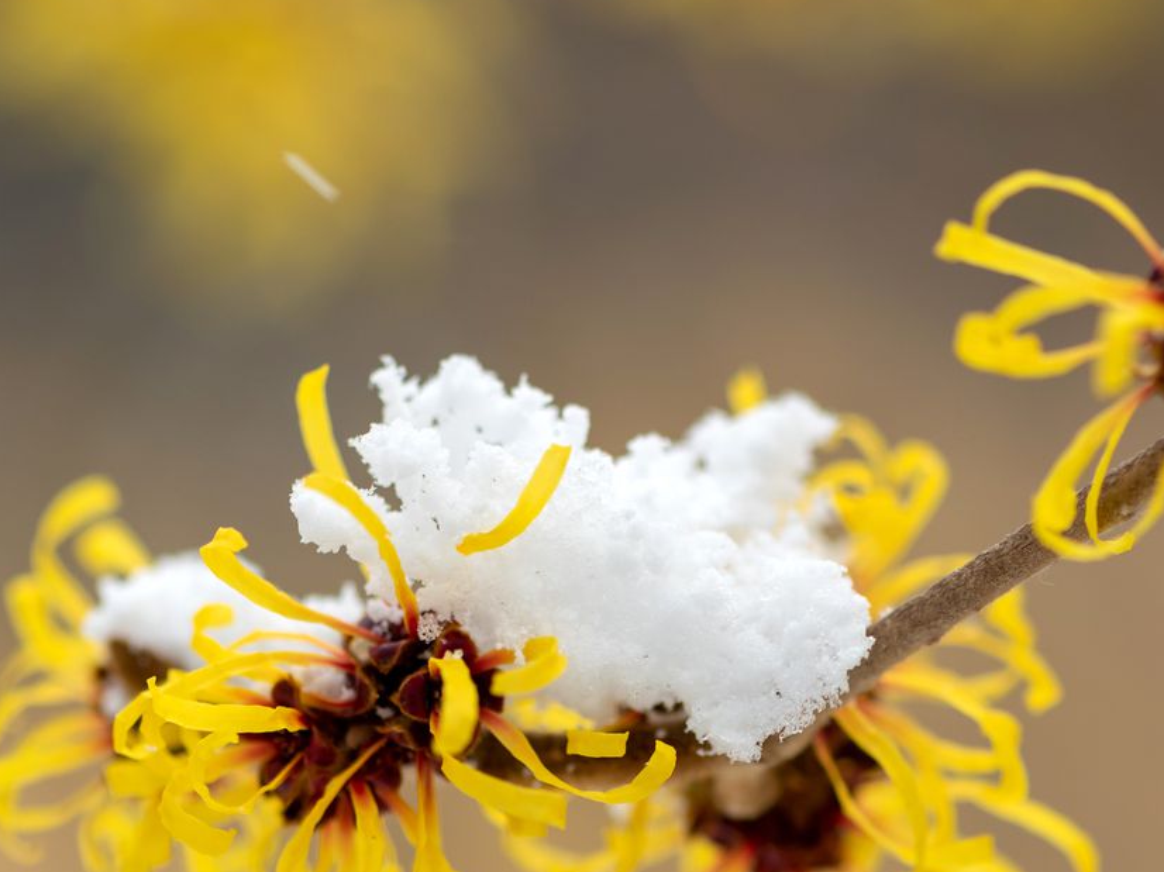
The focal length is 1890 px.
**What's the depth to the flower on branch end at pixel (1132, 366), in inches? No need to be exact.**
~3 in.

